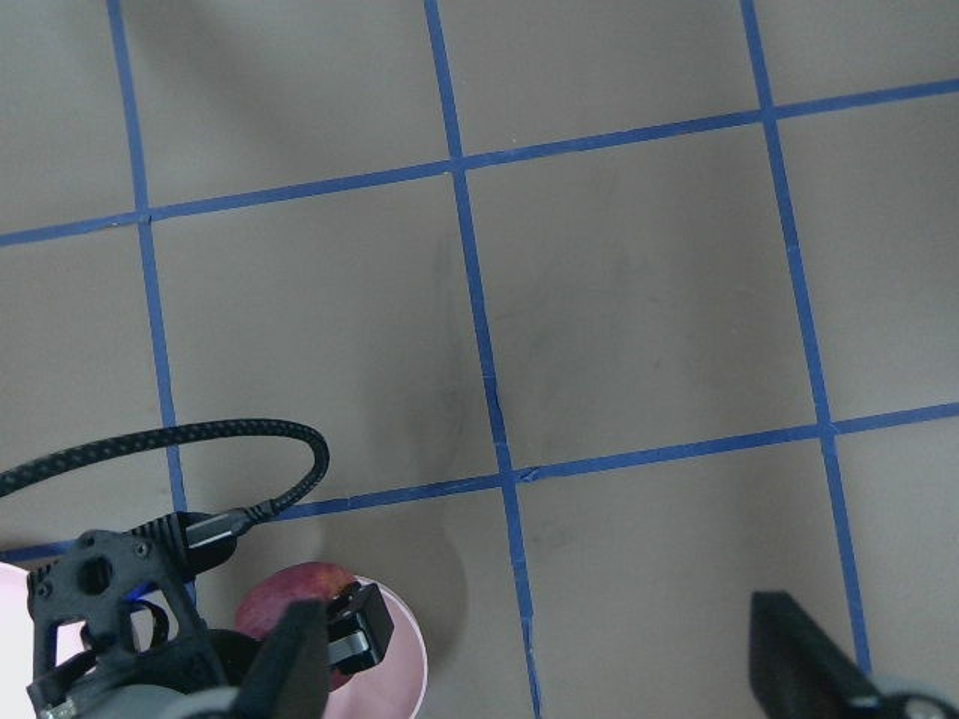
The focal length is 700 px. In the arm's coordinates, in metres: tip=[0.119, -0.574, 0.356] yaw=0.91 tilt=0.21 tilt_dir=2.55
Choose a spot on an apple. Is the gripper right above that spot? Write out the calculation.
Apple: at (310, 580)
Where the gripper would land: (512, 490)
Offset right in the picture ≈ -0.115 m
Offset up in the picture ≈ -0.039 m
Picture right, in the arm's axes = (cos(yaw), sin(yaw)) = (cos(0.91), sin(0.91)) = (0.614, 0.790)
Picture up, in the arm's axes = (-sin(yaw), cos(yaw)) = (-0.790, 0.614)
Move = offset right * picture right + offset up * picture up = -0.115 * (0.614, 0.790) + (-0.039) * (-0.790, 0.614) = (-0.040, -0.115) m
New position = tip + move = (0.119, -0.574) + (-0.040, -0.115) = (0.079, -0.689) m
Length of the move = sqrt((-0.040)^2 + (-0.115)^2) = 0.122 m
Lined up (within 0.02 m)? 0.122 >= 0.02, so no
